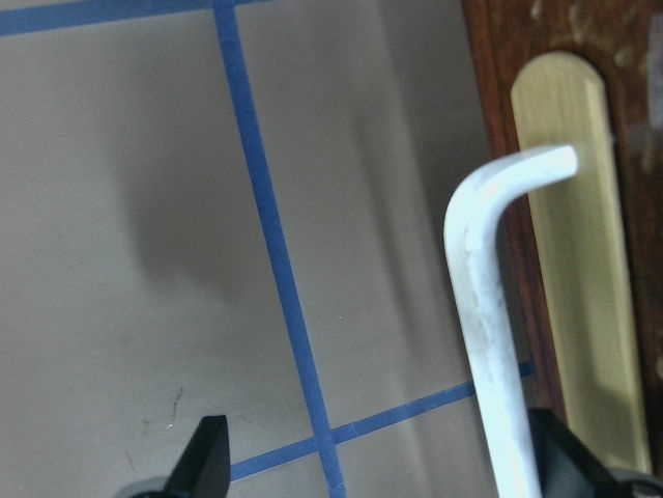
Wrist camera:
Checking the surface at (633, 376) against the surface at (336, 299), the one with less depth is the surface at (633, 376).
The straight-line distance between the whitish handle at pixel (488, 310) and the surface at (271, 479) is 20.0 centimetres.
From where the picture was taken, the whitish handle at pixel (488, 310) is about 13.3 centimetres away.
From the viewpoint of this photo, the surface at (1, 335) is 22.6 centimetres away.
